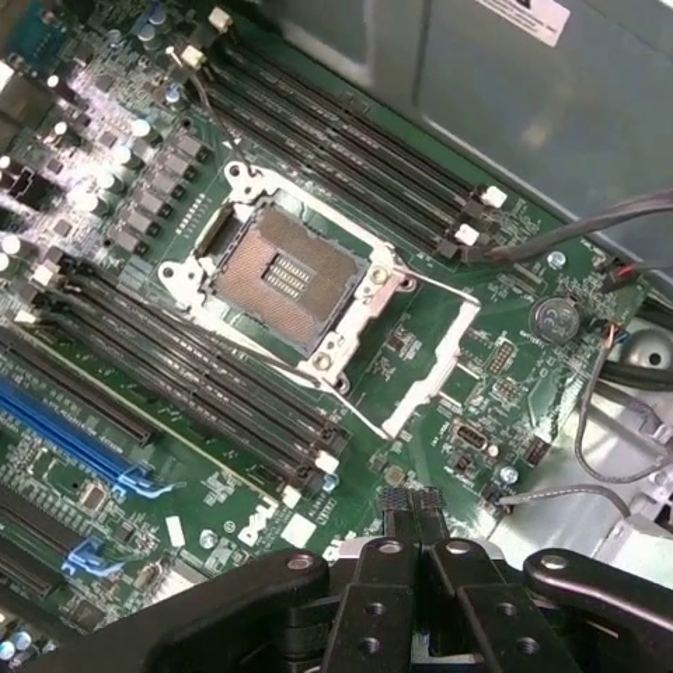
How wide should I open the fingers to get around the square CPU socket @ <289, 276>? About 0.06 meters, judging by the image.
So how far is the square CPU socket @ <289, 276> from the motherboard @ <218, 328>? About 0.04 meters, straight-line.
